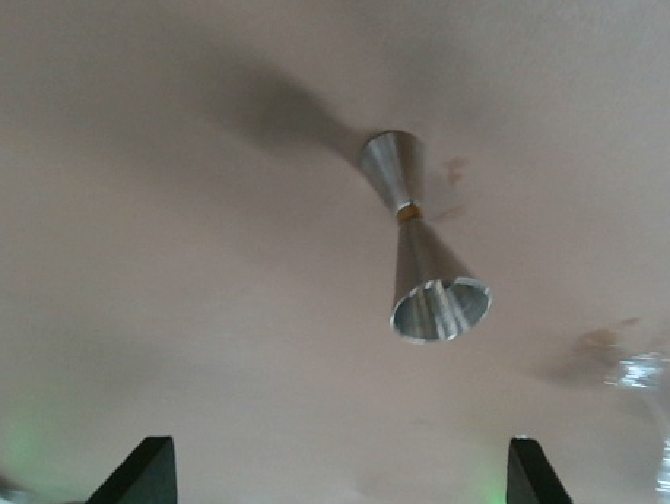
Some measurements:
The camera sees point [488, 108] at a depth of three hundred eighteen millimetres.
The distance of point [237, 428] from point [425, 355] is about two hundred one millimetres.
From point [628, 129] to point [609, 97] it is thirty-three millimetres.
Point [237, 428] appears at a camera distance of five hundred fifty-nine millimetres.
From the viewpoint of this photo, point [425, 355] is five hundred five millimetres away.
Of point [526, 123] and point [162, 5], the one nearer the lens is point [162, 5].
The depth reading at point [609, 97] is three hundred twenty-one millimetres.
